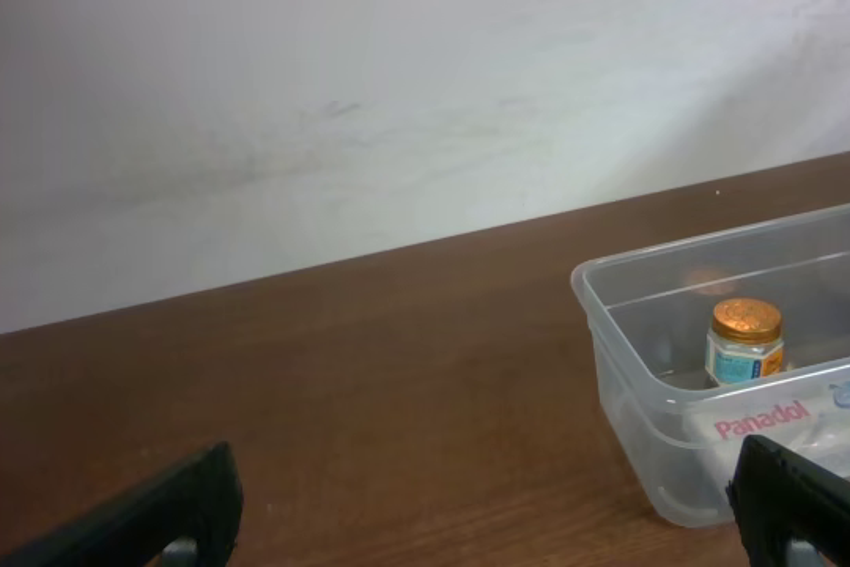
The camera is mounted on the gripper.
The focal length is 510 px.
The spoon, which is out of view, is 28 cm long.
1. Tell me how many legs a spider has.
A spider has eight legs.
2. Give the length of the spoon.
28 cm
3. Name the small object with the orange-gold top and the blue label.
A small jar
4. Is the jar at (745, 344) to your left, gripper-wise? Return JSON.
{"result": false}
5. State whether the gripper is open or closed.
It is open
6. What's the remaining forward stroke to the jar at (745, 344)? Use m. A rough figure will do. Return JSON.
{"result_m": 0.19}
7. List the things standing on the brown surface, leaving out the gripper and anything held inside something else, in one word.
Container
